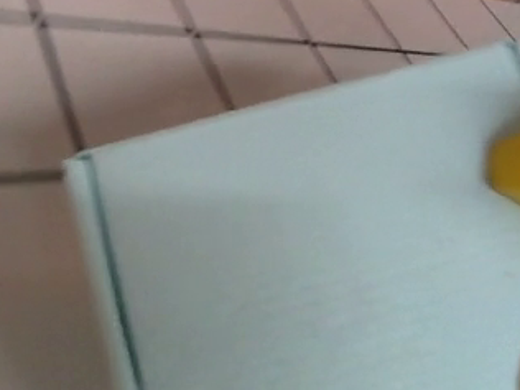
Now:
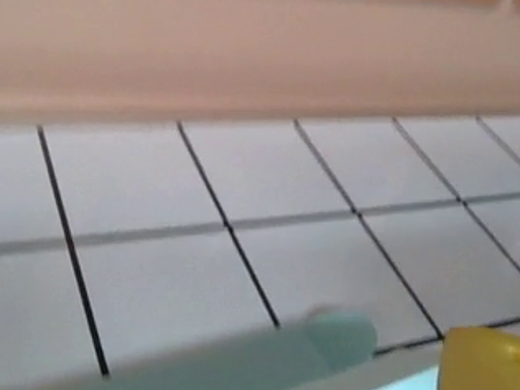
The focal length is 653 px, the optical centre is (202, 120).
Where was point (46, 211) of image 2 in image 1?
out of view
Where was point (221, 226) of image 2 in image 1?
[187, 32]
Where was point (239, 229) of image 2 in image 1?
[204, 38]
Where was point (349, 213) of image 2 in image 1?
[303, 43]
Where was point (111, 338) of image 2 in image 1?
[83, 111]
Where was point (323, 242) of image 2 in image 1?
[280, 63]
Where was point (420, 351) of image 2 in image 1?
hidden
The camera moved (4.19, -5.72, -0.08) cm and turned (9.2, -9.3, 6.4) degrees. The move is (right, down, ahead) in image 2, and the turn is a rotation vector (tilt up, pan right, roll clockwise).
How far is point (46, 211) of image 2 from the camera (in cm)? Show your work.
In image 1: out of view, so can't triangulate
Estimated depth ≈ 37.6 cm
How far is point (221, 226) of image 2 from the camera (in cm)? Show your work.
In image 1: (187, 32)
Lens distortion: small
With the camera's turn undone = (187, 32) rotated by (-9.2, 9.3, -6.4) degrees = (289, 133)
Parallax in y = 133 - 226 = -93 px
Pixels from centre = 133 - 120 = 13 px
Depth = (focal length · move down - pixels from centre · move ahead) / parallax = (653 · (-5.72) - 13 · (-0.08)) / (-93) = (-3735.16 - (-1.04)) / (-93) = -3734.12 / (-93) = 40.2 cm
